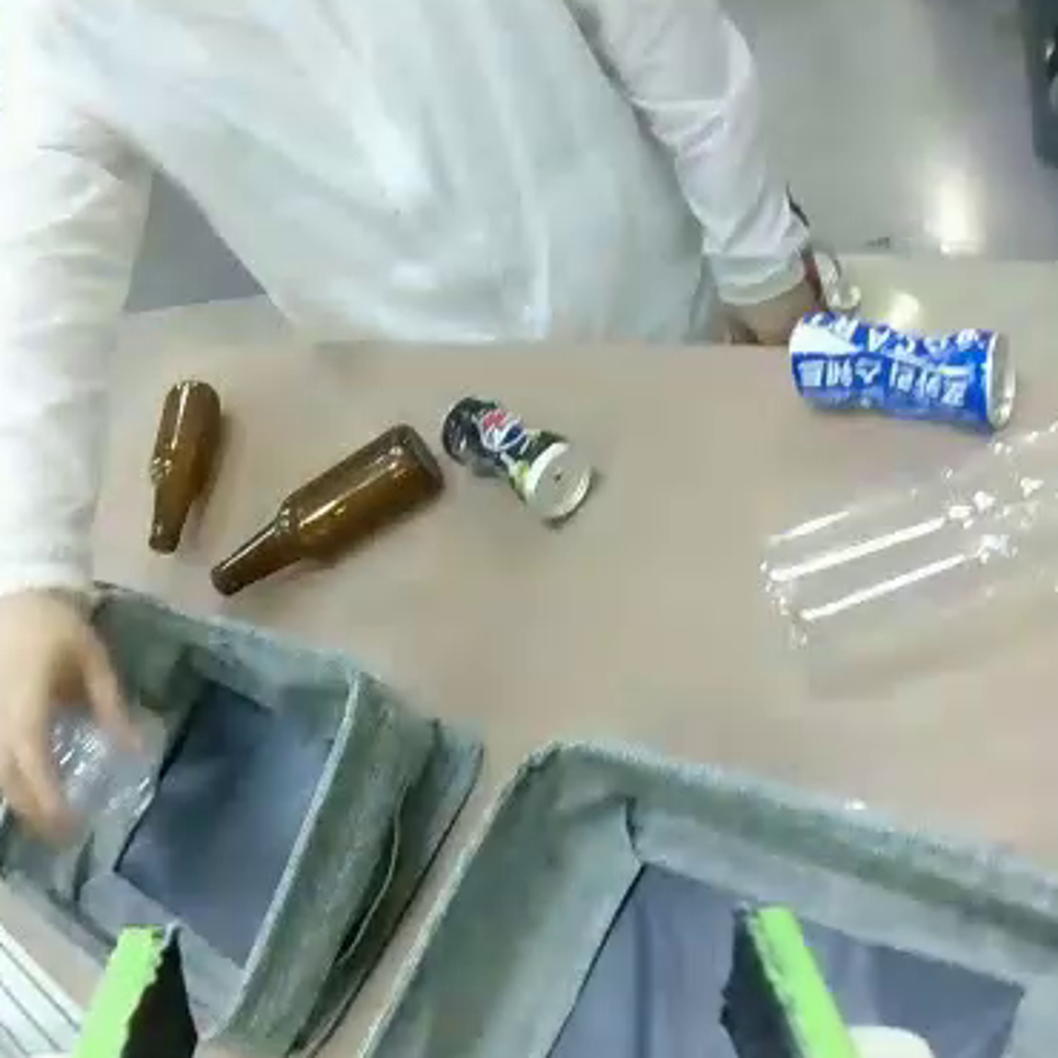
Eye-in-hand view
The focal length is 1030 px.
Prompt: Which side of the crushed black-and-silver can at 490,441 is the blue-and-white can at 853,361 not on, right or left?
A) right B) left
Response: B

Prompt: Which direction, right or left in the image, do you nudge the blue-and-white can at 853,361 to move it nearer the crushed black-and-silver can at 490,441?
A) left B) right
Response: A

